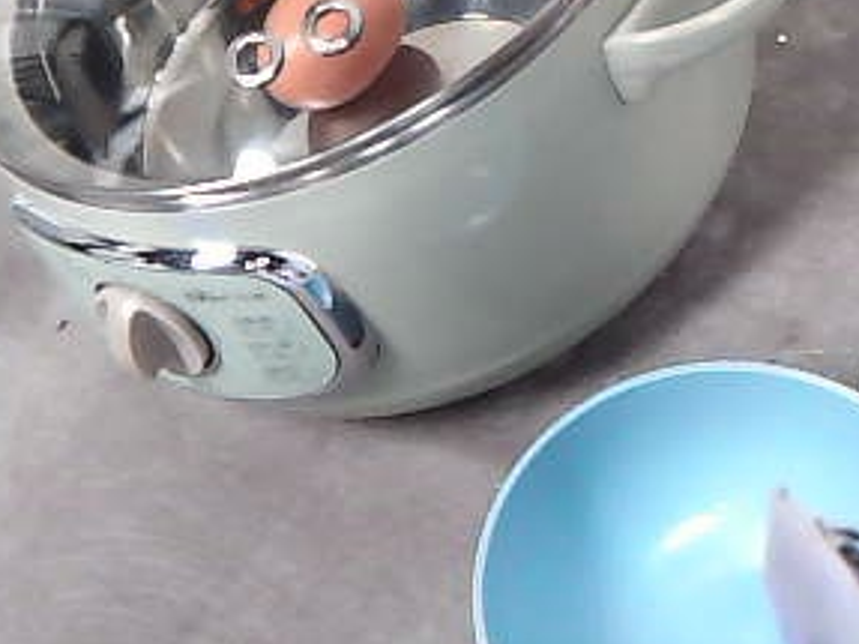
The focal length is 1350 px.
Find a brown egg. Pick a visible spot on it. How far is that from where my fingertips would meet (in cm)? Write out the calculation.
Where the fingertips would meet: pixel (318, 552), depth ≈ 13.4 cm
Brown egg: pixel (333, 19), depth ≈ 42.4 cm
Ahead = object depth − fingertip depth = 42.4 − 13.4 = 29.0 cm
Right of the fingertips ≈ 0.4 cm
Down from the fingertips ≈ -11.2 cm
Straight-line distance = √(ahead² + right² + down²) = √(29.0² + 0.4² + (-11.2)²) = 31.1 cm
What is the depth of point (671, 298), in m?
0.437
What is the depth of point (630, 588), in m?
0.372
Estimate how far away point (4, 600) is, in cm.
47.4
